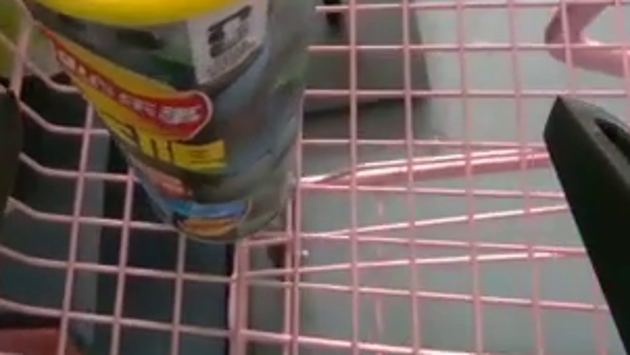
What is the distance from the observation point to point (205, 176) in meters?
0.20

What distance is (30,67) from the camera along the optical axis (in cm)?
38.8

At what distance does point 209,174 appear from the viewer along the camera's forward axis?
0.20m

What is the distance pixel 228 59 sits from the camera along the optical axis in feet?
0.43

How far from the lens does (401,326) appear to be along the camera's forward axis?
33.86 inches

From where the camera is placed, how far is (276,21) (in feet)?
0.43

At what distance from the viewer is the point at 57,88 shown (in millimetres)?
414

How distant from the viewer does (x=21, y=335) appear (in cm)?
39.0

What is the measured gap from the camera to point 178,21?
11.2 cm

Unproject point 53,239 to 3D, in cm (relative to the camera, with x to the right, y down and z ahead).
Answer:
(-15.7, 3.8, 40.1)
